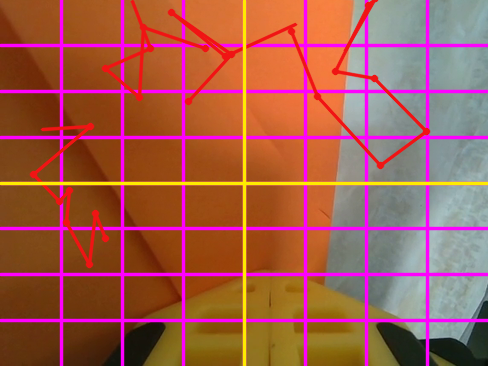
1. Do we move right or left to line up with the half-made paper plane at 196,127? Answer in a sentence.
That's left.
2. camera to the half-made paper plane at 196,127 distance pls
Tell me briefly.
About 6.7cm.
